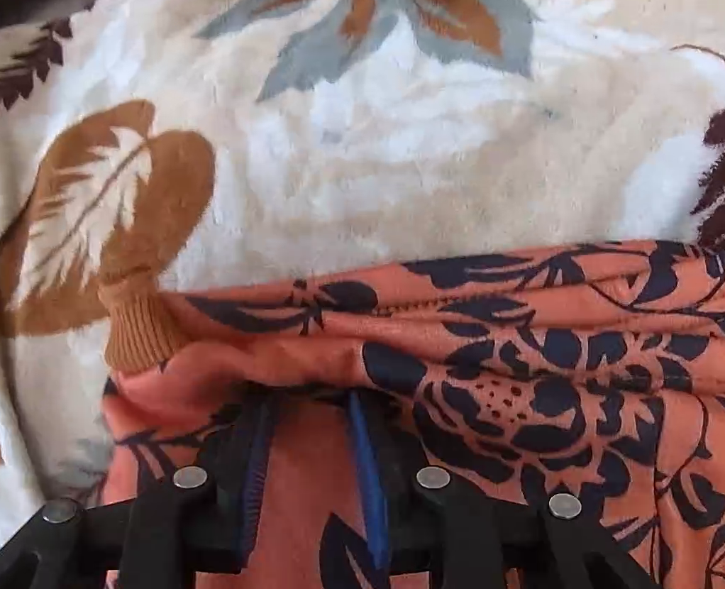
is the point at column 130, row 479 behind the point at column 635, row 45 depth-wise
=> No.
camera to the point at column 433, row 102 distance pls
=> Somewhere near 14.6 centimeters.
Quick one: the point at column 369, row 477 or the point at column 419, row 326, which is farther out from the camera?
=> The point at column 419, row 326 is the more distant one.
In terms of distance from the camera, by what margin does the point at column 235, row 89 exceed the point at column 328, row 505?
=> Approximately 6.4 centimeters.
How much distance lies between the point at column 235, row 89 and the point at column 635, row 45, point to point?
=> Just about 16.9 centimeters.
